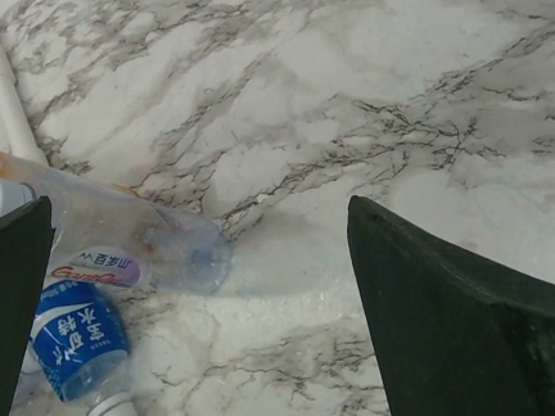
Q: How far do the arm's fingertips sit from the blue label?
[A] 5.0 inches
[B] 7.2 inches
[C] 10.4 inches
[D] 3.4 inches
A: [C] 10.4 inches
